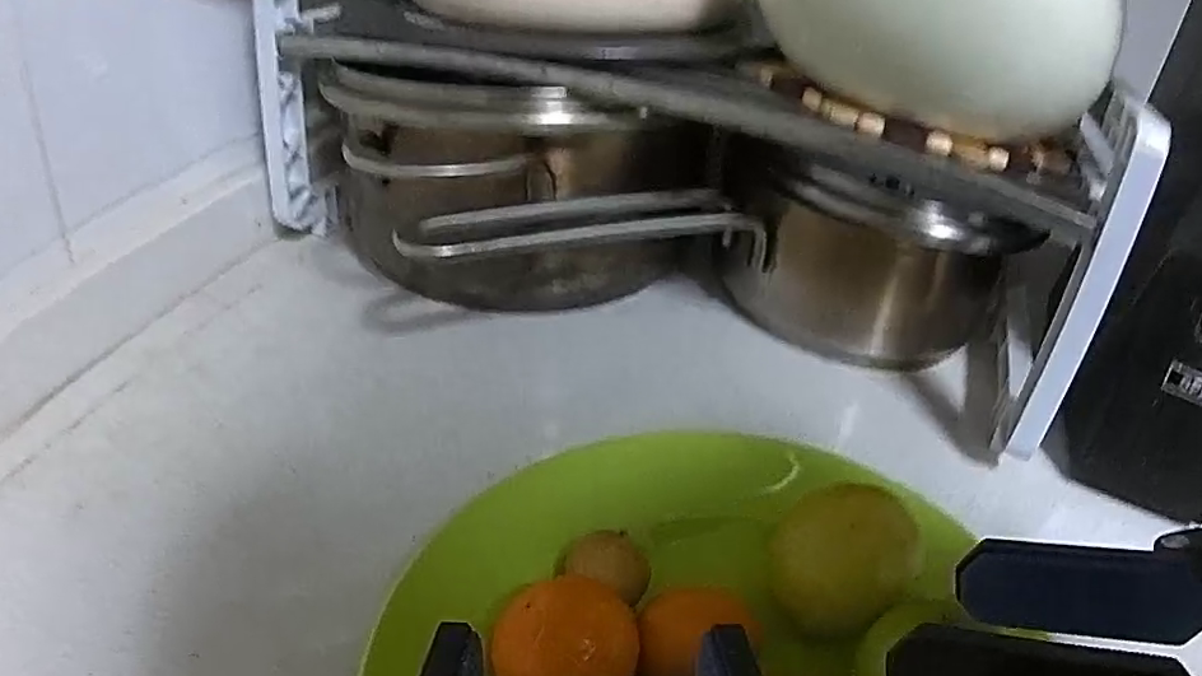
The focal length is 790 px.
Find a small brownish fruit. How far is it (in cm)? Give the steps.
Location: (604, 564)
Opposite edges: (570, 544), (649, 577)
Span in pixels = √((649 - 570)² + (577 - 544)²) = 86 px
Real span ≈ 2.6 cm
Depth = focal length · real span / span in pixels = 790 · 2.6 / 86 = 23.9 cm
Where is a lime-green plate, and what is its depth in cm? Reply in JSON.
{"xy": [413, 590], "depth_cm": 22.7}
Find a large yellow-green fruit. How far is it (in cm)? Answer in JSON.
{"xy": [843, 558], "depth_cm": 21.7}
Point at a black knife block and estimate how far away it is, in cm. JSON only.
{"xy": [1184, 335], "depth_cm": 25.9}
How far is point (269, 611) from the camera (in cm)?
23.9
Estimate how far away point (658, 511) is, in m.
0.271
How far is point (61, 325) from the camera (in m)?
0.297
